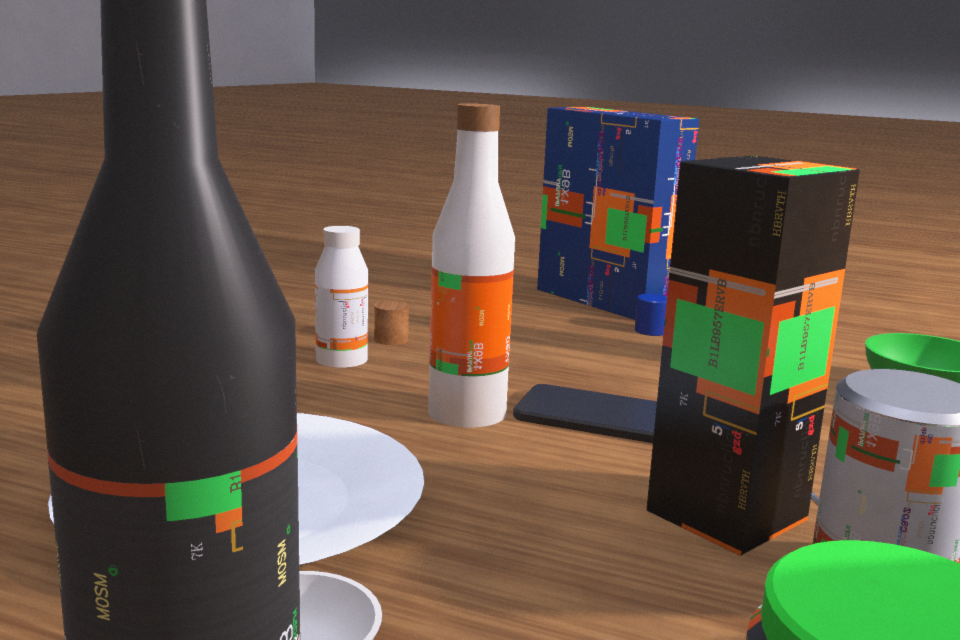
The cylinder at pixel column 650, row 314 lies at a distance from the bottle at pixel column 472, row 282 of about 321 millimeters.
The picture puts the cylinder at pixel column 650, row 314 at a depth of 947 millimeters.
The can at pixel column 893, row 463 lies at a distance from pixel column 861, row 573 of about 188 millimeters.
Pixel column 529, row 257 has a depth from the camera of 1280 millimeters.
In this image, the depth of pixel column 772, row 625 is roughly 286 millimeters.
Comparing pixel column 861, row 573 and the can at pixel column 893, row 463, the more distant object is the can at pixel column 893, row 463.
